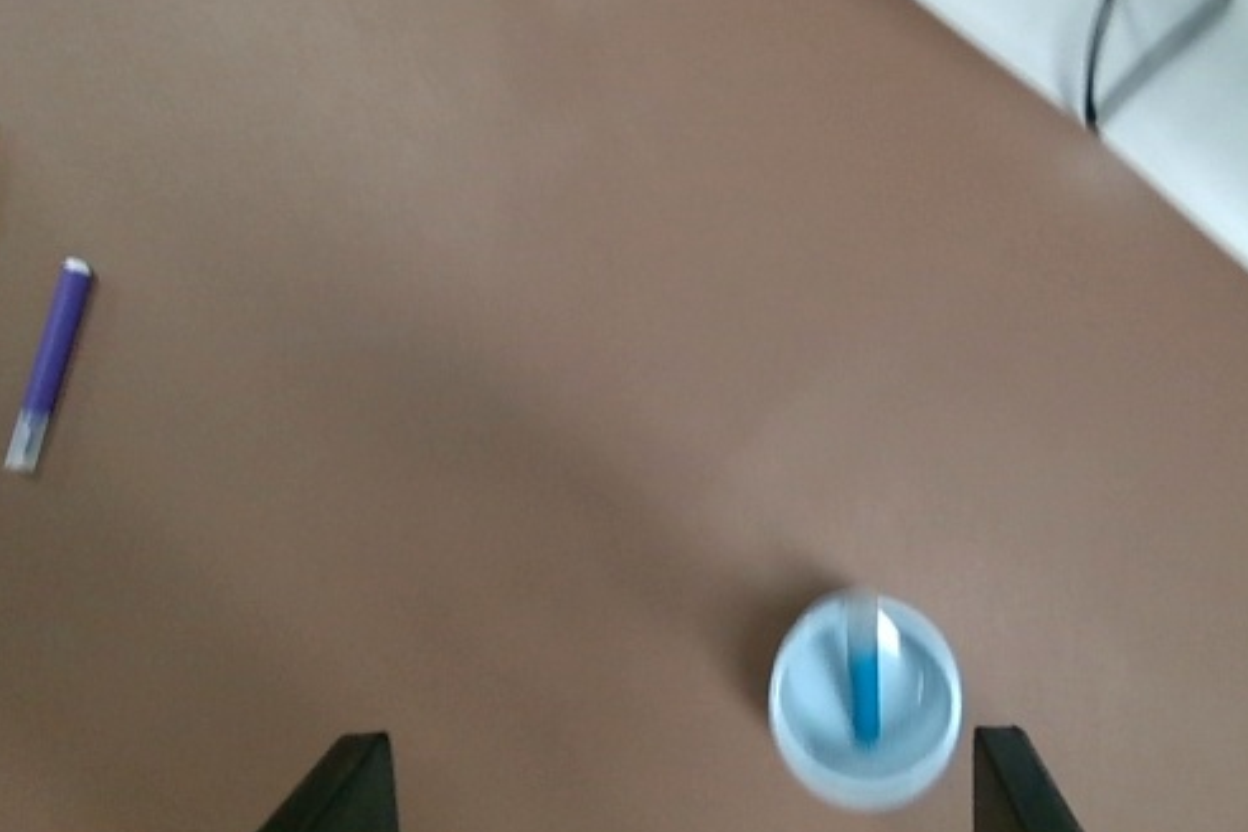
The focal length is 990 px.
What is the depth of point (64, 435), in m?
0.598
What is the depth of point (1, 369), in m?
0.607
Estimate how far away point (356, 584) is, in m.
0.574
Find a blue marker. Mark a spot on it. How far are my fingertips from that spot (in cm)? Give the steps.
Where the fingertips would meet: at (684, 744), depth ≈ 16.4 cm
Blue marker: at (74, 275), depth ≈ 60.4 cm
Ahead = object depth - fingertip depth = 60.4 - 16.4 = 44.0 cm
Right of the fingertips ≈ -40.8 cm
Down from the fingertips ≈ -12.9 cm
Total distance = sqrt(ahead^2 + right^2 + down^2) = sqrt(44.0^2 + (-40.8)^2 + (-12.9)^2) = 61.4 cm
